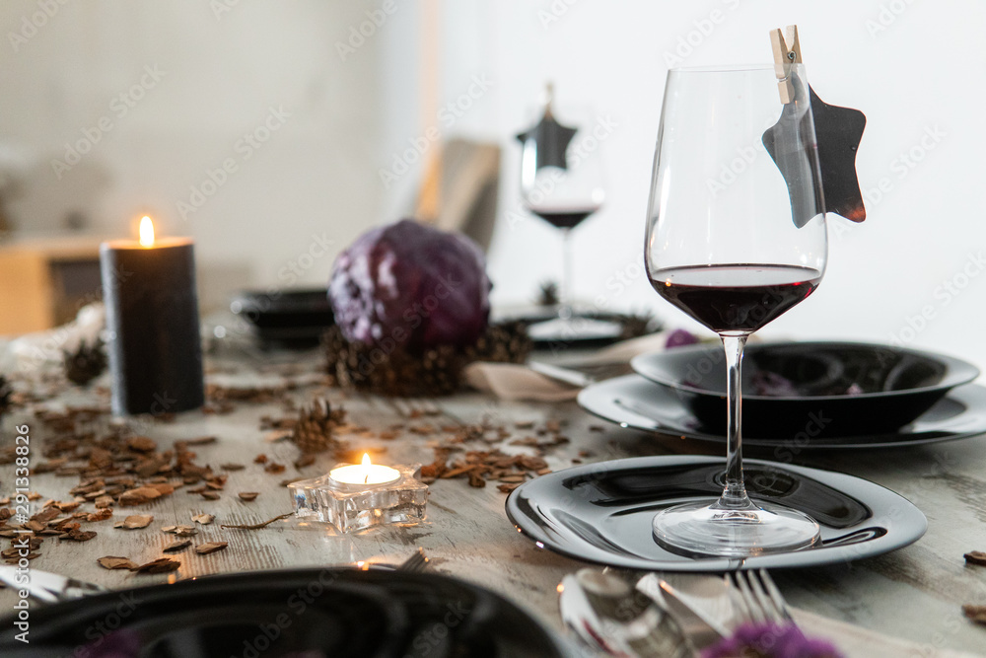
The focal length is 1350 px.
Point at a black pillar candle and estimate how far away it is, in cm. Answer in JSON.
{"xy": [153, 325], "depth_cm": 91.1}
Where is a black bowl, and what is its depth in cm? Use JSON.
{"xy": [809, 387], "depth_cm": 86.3}
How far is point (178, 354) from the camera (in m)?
0.923
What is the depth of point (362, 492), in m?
0.696
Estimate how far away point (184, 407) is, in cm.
92.7
